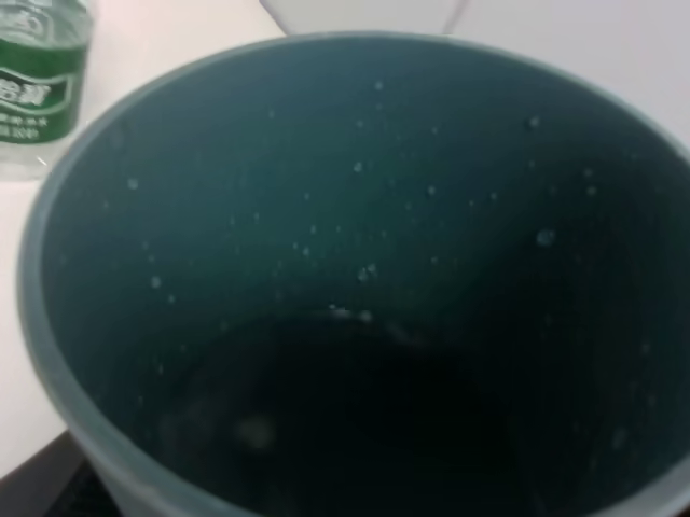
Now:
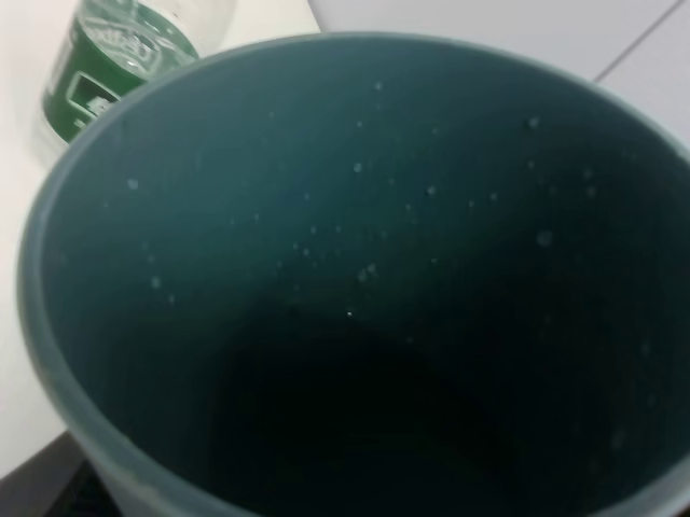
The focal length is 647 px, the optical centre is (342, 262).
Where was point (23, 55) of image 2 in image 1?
out of view
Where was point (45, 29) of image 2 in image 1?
out of view
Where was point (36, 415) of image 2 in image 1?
[18, 406]
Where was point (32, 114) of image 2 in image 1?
out of view
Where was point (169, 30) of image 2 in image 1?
out of view
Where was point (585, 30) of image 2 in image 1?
out of view
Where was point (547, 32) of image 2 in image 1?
out of view
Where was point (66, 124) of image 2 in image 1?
out of view
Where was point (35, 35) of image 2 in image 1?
out of view
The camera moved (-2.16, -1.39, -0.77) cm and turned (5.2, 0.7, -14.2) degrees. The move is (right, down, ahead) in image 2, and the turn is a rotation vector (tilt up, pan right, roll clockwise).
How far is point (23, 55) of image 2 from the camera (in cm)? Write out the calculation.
In image 1: out of view, so can't triangulate
Depth by eye ≈ 36.8 cm
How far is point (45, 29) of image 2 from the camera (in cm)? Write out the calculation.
In image 1: out of view, so can't triangulate
Depth by eye ≈ 39.0 cm
